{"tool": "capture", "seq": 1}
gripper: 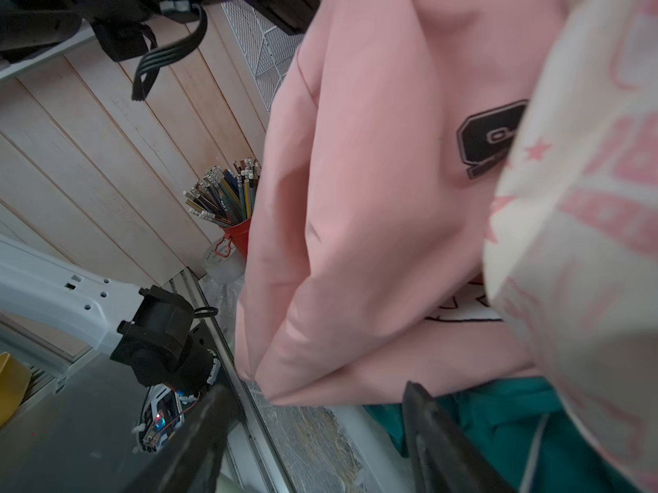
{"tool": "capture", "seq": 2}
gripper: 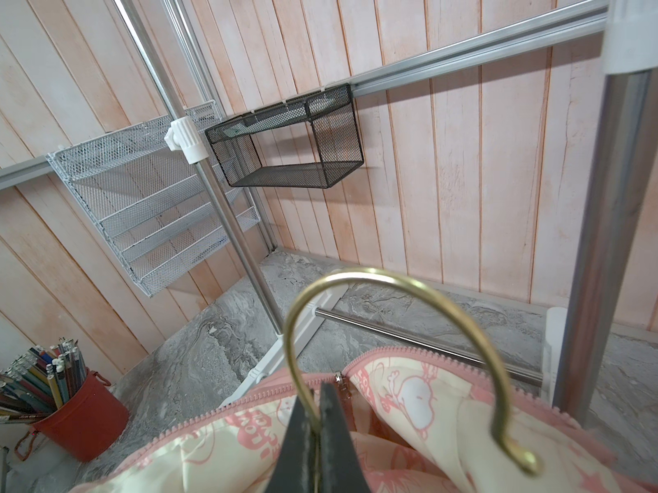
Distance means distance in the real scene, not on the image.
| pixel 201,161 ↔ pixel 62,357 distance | 14 in |
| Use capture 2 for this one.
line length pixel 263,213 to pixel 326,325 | 18 in |
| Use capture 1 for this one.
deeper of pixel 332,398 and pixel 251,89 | pixel 251,89 |
